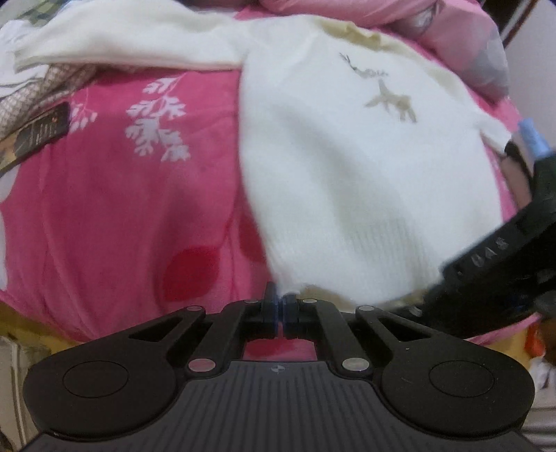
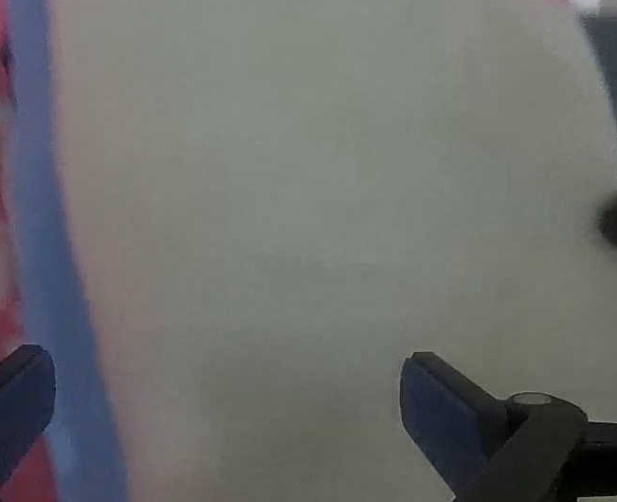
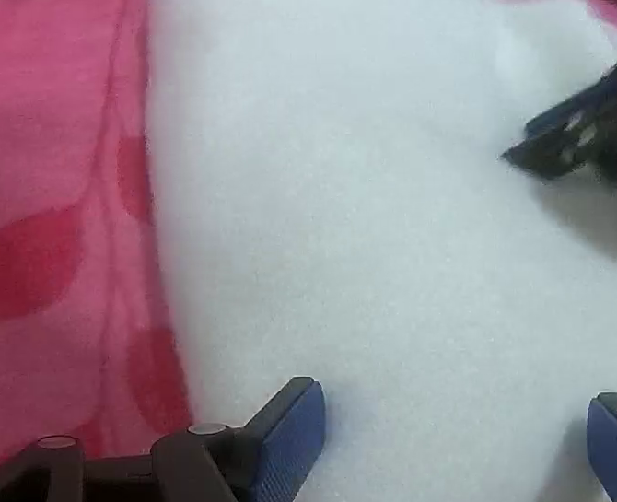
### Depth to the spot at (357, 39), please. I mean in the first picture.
Approximately 398 mm.

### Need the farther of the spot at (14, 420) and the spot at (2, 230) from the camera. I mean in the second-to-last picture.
The spot at (2, 230), I'd say.

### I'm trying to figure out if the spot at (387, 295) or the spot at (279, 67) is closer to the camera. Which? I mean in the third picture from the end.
The closer one is the spot at (387, 295).

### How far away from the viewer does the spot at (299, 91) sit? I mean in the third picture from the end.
Close to 267 mm.

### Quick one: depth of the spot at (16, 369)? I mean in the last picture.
217 mm.

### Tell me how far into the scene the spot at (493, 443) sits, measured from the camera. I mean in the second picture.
Approximately 106 mm.

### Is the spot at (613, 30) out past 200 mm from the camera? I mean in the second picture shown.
Yes

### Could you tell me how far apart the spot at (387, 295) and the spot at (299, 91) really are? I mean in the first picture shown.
It comes to 235 mm.

